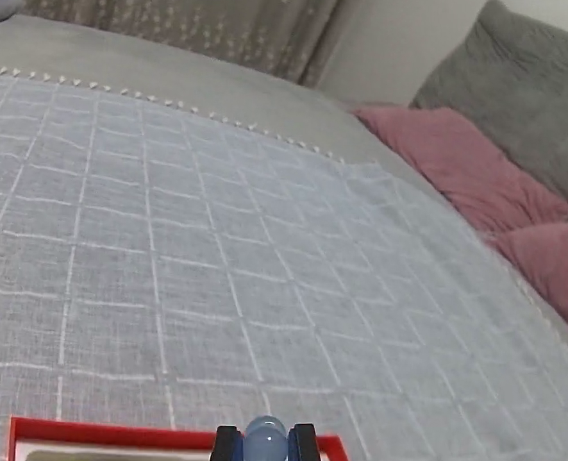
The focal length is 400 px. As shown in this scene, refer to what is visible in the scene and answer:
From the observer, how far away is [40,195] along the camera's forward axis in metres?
0.408

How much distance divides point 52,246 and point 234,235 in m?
0.201

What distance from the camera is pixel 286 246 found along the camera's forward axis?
52.0 cm

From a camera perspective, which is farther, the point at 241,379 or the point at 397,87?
the point at 397,87

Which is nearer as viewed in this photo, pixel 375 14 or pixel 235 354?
pixel 235 354

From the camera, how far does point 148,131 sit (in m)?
0.648

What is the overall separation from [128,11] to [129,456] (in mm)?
2117

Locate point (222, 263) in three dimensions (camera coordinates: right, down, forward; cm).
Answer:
(-5.9, 3.1, 43.8)

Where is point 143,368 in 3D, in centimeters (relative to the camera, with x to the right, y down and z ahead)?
(-9.6, 9.3, 29.0)

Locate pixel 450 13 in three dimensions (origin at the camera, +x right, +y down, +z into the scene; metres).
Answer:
(0.582, -0.791, 1.417)

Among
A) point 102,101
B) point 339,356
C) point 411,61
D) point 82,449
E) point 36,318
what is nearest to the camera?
point 82,449

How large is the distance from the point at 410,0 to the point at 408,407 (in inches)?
67.38

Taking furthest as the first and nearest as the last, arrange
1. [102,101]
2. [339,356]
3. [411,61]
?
[411,61]
[102,101]
[339,356]

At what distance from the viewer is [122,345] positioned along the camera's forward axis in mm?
300

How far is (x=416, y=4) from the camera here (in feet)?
5.229

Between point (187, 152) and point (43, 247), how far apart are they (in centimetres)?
32.0

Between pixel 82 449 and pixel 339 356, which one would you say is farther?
pixel 339 356

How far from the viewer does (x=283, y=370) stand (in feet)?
1.139

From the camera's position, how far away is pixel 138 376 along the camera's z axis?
0.284m

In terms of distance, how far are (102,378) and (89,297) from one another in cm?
7.9

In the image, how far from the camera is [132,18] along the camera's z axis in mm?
1877

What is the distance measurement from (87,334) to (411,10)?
68.54 inches

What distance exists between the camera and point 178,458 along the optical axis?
202 millimetres
